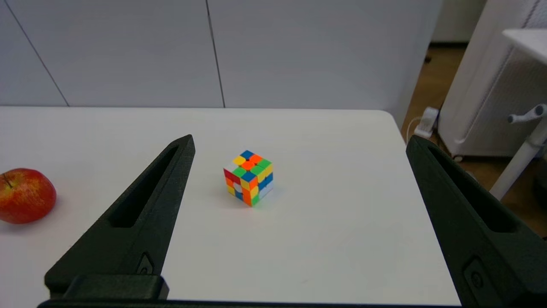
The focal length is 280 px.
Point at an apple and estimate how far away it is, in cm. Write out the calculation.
Position in the image: (25, 196)
Endpoints: (28, 168), (28, 223)
Size in pixels = 223 − 168 = 55 px
Real size ≈ 8.3 cm
Distance = focal length × real size / size in pixels = 280 × 8.3 / 55 = 42.3 cm
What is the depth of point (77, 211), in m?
0.43
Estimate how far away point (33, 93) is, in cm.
61.9
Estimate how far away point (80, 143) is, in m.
0.56
